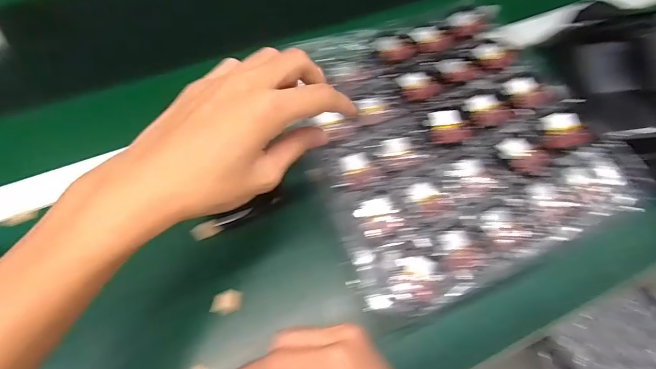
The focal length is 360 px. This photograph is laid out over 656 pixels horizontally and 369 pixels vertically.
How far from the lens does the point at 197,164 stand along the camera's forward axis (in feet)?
0.679

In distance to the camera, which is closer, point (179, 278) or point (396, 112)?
point (396, 112)

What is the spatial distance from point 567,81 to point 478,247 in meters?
0.269

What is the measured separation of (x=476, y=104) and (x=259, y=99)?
0.244m

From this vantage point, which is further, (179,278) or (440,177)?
(179,278)

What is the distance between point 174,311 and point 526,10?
2.992ft

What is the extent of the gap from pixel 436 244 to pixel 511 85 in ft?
0.660

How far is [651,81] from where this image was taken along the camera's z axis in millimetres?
358

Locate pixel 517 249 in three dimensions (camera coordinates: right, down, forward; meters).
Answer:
(0.158, 0.054, 0.293)

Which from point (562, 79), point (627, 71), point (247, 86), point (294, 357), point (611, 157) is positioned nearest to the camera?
point (247, 86)

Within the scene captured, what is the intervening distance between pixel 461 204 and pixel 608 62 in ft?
0.885

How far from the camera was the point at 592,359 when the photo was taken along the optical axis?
0.825 metres

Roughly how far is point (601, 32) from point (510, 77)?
0.127 meters

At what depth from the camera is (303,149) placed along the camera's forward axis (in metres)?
0.270

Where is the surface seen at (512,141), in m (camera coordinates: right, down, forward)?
(0.178, -0.041, 0.338)

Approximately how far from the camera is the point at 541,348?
88.0cm

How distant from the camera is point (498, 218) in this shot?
310mm

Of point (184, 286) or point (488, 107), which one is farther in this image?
point (184, 286)

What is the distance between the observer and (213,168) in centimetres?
21.1

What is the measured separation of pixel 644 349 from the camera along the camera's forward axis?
827 mm

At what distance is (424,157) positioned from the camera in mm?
337

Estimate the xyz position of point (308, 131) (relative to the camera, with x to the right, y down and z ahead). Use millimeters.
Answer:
(-15, -41, 274)

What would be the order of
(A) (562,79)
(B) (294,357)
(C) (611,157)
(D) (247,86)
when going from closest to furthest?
(D) (247,86) → (B) (294,357) → (C) (611,157) → (A) (562,79)
